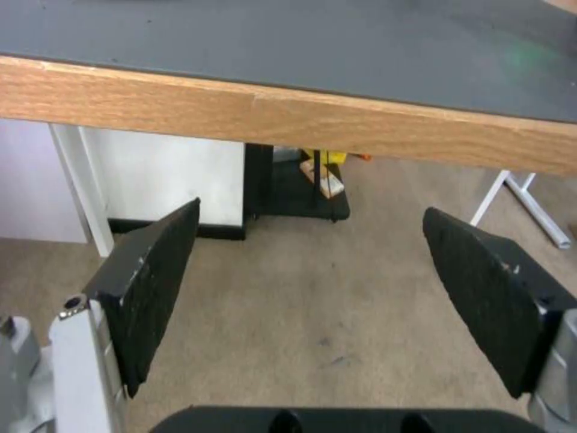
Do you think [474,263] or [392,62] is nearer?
[474,263]

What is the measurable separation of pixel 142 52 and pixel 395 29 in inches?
7.44

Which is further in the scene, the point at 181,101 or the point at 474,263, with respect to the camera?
the point at 181,101

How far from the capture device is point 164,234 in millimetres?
100

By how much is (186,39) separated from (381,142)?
0.118m

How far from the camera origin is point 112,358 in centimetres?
7.6

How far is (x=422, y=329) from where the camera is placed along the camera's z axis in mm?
968

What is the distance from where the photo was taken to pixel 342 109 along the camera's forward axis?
0.485 ft

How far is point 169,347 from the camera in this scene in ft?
2.770

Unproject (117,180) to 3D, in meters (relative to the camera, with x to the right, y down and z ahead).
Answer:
(-0.561, -0.098, 0.974)

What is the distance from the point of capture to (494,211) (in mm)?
1417

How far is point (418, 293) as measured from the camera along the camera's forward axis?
1.057 meters

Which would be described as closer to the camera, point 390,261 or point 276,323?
point 276,323

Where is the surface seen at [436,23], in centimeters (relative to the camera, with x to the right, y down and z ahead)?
(13.7, -13.4, 26.4)

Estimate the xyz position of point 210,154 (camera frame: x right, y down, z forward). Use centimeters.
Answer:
(-24.7, -15.8, 96.2)

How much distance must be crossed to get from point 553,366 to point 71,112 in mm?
192

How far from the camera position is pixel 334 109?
14.7 centimetres

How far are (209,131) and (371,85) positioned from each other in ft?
0.293

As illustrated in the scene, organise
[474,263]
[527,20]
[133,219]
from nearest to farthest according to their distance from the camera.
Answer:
[474,263], [527,20], [133,219]

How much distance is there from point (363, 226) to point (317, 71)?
1.114 metres

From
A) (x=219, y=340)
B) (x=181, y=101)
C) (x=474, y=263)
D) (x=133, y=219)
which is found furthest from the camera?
(x=133, y=219)

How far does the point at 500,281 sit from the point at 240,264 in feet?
3.258

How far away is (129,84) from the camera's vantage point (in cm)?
13.6
